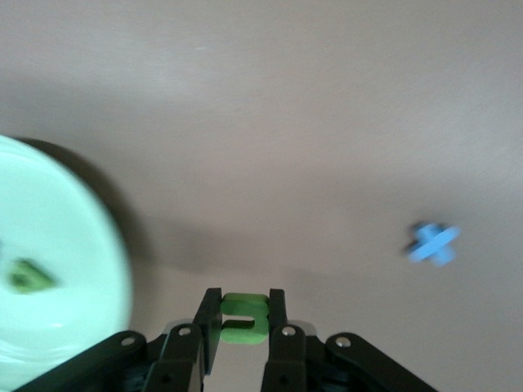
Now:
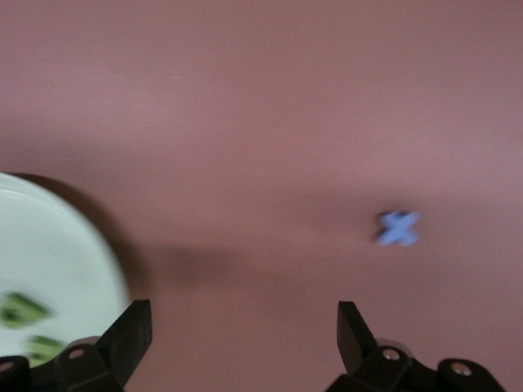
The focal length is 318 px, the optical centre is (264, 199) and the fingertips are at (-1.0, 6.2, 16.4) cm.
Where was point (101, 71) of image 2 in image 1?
[120, 35]
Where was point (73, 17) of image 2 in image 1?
out of view
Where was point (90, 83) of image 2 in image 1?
[107, 48]
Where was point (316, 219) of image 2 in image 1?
[341, 220]
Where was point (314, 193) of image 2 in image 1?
[342, 192]
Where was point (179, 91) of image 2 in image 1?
[201, 64]
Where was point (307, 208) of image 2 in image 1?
[333, 207]
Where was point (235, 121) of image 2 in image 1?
[261, 101]
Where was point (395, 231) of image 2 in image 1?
[429, 246]
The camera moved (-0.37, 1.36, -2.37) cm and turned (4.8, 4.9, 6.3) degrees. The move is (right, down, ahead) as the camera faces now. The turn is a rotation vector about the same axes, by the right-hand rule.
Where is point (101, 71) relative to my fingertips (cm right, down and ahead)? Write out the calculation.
In image 1: (120, 35)
Lens distortion: small
Corrected for the turn = (120, 35) rotated by (-4.8, -4.9, -6.3) degrees = (76, 79)
Disparity in x = 76 - 101 = -25 px
Pixels from centre = 76 - 264 = -188 px
Depth = (focal length * move right - pixels from centre * move ahead) / disparity = (318 * (-0.37) - (-188) * (-2.37)) / (-25) = (-117.66 - 445.56) / (-25) = -563.22 / (-25) = 22.5 cm
Right of the camera: about -11.6 cm
Down from the camera: about -9.2 cm
From the fingertips = (right, down, depth) - fingertips = (-11.6, -9.2, 22.5) - (-1.0, 6.2, 16.4) = (-10.6, -15.4, 6.1) cm
Between the fingers? no
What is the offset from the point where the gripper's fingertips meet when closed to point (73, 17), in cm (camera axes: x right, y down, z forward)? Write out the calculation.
In image 1: out of view, so can't triangulate
Depth: about 21.7 cm
Right of the camera: about -13.1 cm
Down from the camera: about -12.6 cm
From the fingertips = (right, down, depth) - fingertips = (-13.1, -12.6, 21.7) - (-1.0, 6.2, 16.4) = (-12.1, -18.8, 5.3) cm
Between the fingers? no
